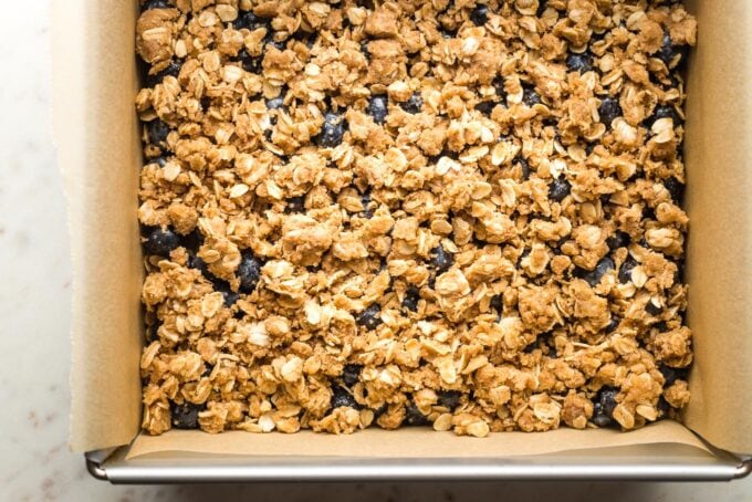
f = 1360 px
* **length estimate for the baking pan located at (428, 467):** 21.3 cm
